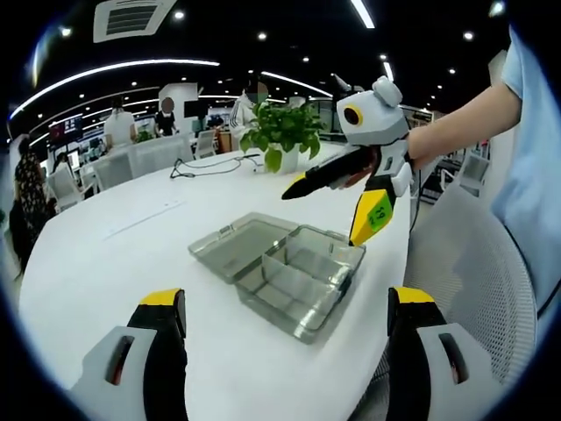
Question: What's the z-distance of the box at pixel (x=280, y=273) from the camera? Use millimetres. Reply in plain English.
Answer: Maybe 230 mm.

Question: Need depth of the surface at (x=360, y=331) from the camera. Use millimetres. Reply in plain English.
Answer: That's 175 mm.

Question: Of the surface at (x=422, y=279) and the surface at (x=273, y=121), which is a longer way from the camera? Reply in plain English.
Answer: The surface at (x=273, y=121).

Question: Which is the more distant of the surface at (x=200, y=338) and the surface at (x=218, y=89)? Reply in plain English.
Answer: It would be the surface at (x=218, y=89).

